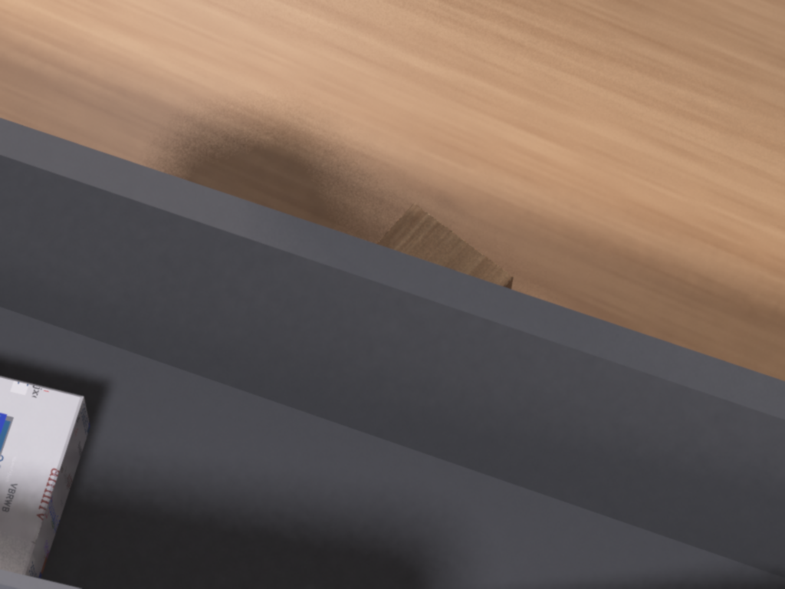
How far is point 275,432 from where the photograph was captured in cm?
81.8

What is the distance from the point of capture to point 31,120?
868mm

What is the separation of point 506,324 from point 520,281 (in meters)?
0.140

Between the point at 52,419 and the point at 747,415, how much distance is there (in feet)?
0.739

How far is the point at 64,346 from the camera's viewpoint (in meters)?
0.829

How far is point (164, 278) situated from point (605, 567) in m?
0.171

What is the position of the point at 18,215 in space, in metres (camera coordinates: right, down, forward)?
(-0.115, -0.024, 0.761)

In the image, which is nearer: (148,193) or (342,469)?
(148,193)

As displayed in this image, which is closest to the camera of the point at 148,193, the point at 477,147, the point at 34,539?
the point at 148,193

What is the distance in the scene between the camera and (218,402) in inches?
32.37

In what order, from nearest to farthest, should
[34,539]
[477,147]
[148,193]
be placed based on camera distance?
[148,193]
[34,539]
[477,147]

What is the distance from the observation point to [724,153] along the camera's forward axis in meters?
0.871

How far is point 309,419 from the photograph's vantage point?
82.0 centimetres

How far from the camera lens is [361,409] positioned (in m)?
0.803

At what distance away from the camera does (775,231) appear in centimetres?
85.9

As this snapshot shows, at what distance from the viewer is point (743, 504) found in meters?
0.761

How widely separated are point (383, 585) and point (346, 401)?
60 millimetres

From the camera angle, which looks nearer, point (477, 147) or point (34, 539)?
point (34, 539)

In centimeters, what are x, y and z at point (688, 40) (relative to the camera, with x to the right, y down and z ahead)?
(10.6, -9.1, 89.0)

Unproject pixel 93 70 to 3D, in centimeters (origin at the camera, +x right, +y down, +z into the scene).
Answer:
(-10.6, -7.9, 87.8)

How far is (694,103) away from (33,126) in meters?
0.233

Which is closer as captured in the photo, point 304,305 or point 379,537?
point 304,305

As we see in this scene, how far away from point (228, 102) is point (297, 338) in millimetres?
135
